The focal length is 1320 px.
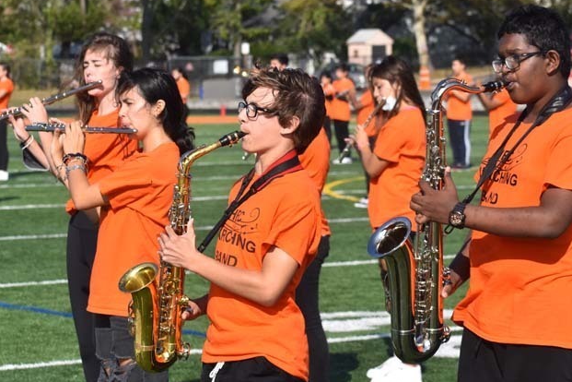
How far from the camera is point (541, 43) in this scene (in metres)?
4.64

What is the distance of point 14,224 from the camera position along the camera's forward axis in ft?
51.0

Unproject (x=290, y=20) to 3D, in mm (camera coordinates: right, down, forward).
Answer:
(254, -9373, 72834)

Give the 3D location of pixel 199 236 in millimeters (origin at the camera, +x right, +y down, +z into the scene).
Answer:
(-948, 499, 14447)

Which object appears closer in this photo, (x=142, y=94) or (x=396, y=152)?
(x=142, y=94)

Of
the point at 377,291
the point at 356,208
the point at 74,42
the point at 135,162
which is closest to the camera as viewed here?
the point at 135,162

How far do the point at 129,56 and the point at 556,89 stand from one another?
2.51m

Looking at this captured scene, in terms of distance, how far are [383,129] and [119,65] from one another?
225cm

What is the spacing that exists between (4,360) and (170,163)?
3522mm

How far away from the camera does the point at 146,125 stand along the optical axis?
5740mm

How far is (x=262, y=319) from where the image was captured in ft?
15.4

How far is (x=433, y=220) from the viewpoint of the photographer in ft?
15.2

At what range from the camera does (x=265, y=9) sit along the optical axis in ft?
245

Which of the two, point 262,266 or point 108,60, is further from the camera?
point 108,60

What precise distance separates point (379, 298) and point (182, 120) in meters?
5.34

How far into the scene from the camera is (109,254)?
5.74m

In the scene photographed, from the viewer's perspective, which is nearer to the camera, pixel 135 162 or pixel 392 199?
pixel 135 162

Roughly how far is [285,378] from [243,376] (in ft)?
0.49

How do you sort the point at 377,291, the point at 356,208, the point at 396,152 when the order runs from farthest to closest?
the point at 356,208, the point at 377,291, the point at 396,152

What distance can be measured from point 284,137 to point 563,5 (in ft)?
230

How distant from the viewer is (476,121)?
3918 centimetres

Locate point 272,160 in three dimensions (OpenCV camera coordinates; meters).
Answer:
(-0.05, -0.11, 4.76)

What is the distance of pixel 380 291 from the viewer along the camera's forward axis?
11.2 m
